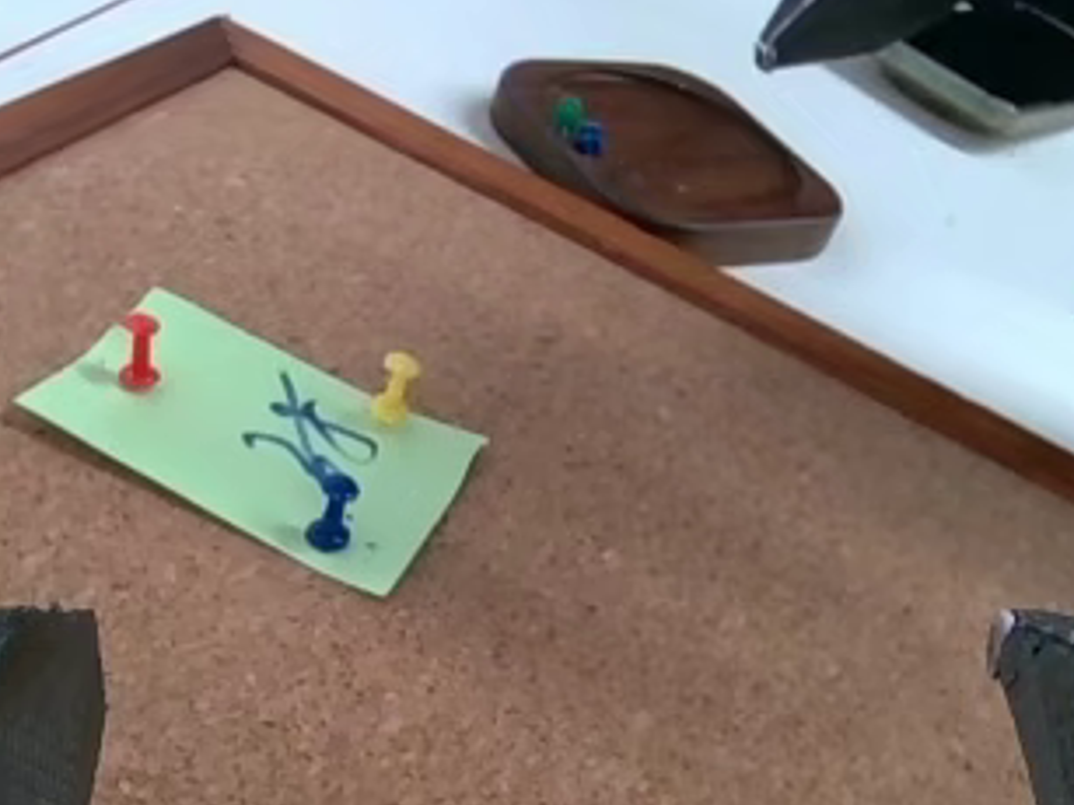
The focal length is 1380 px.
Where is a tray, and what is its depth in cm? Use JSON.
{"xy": [669, 159], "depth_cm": 40.8}
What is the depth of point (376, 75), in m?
0.406
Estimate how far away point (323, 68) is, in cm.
37.8
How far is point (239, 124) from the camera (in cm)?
34.8
